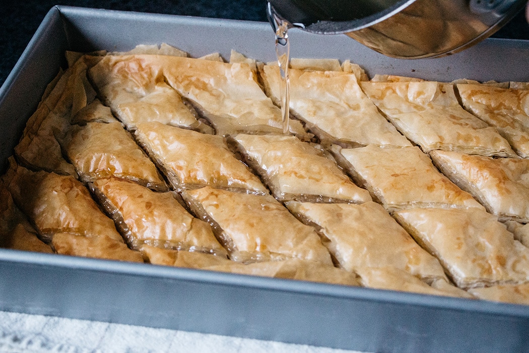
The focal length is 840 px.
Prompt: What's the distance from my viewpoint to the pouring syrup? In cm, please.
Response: 48.5

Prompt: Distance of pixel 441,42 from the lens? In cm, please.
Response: 41.7

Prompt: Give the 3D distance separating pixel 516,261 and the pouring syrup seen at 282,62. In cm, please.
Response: 17.1

